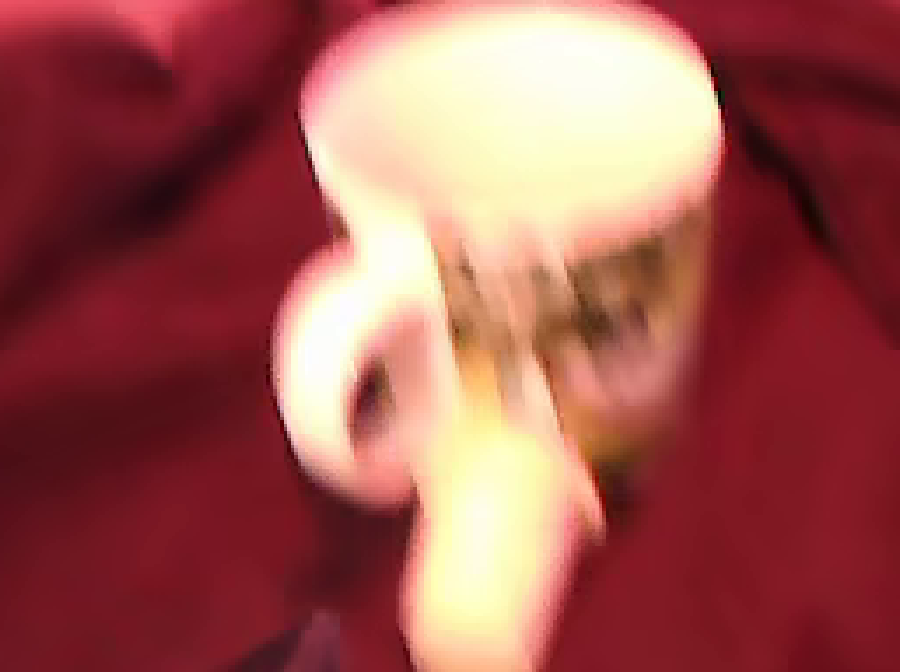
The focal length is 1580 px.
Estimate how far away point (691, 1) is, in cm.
46.5
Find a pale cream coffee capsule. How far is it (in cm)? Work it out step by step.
Pixel: (506, 495)
Opposite edges: (416, 533), (562, 593)
Apparent span = √((562 - 416)² + (593 - 533)²) = 158 px
Real span ≈ 3.0 cm
Depth = focal length · real span / apparent span = 1580 · 3.0 / 158 = 30.0 cm
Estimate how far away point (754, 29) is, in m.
0.43
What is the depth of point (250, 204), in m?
0.41
